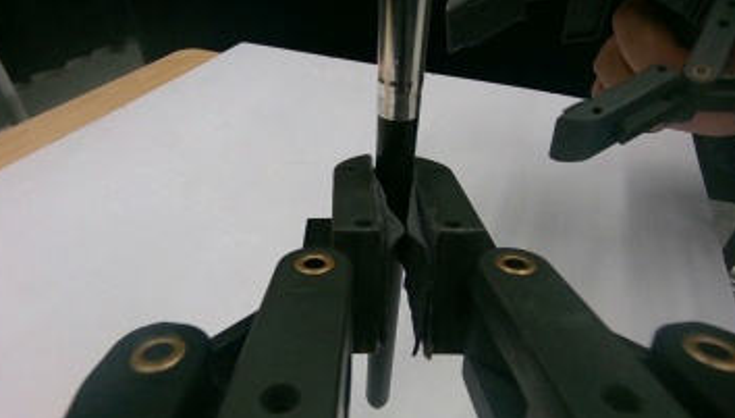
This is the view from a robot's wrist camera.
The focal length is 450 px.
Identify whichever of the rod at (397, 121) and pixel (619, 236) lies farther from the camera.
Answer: Pixel (619, 236)
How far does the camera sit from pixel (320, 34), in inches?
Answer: Approximately 38 inches
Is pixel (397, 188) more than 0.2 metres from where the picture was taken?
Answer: No
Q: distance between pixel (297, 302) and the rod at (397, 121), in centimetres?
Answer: Approximately 4 centimetres
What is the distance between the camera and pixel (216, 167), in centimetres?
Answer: Approximately 35 centimetres
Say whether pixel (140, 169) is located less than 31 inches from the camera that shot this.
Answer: Yes
